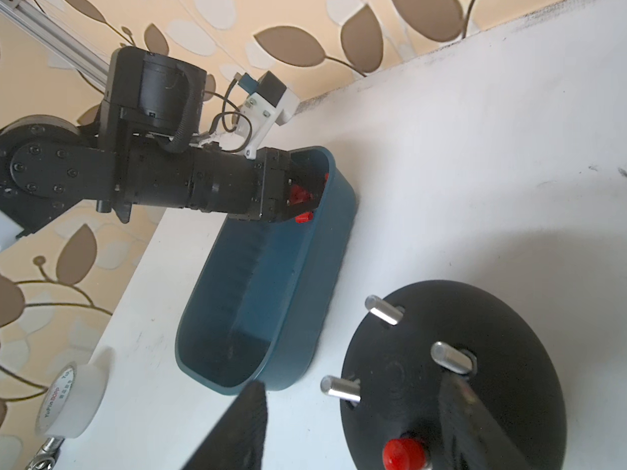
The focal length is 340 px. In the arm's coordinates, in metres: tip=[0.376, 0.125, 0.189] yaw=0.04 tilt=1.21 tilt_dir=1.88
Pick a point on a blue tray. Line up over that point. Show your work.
Blue tray: pixel (254, 313)
Spot straight below the gripper: (440, 429)
Error right in the picture: about -0.259 m
Error up in the picture: about 0.136 m
Picture right, in the arm's axes = (cos(yaw), sin(yaw)) = (cos(0.04), sin(0.04)) = (0.999, 0.040)
Picture up, in the arm's axes = (-sin(yaw), cos(yaw)) = (-0.040, 0.999)
Move = error right * picture right + error up * picture up = -0.259 * (0.999, 0.040) + 0.136 * (-0.040, 0.999) = (-0.264, 0.126) m
Target = tip + move = (0.376, 0.125) + (-0.264, 0.126) = (0.112, 0.251) m
Distance to move = sqrt((-0.264)^2 + 0.126^2) = 0.293 m
Lined up before moving (within 0.02 m)? 0.293 >= 0.02, so no
